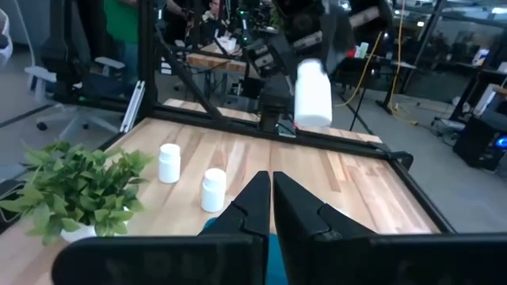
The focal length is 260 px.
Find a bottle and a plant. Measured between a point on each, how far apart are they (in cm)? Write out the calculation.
Bottle: pixel (169, 157), depth ≈ 48.7 cm
Plant: pixel (78, 192), depth ≈ 30.4 cm
Difference across the image ≈ 6.0 cm
Depth difference = 48.7 - 30.4 = 18.3 cm
Total distance = sqrt(difference across the image^2 + depth difference^2) = sqrt(6.0^2 + 18.3^2) = 19.3 cm
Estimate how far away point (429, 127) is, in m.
3.773
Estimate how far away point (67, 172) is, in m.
0.297
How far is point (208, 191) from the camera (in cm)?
43.8
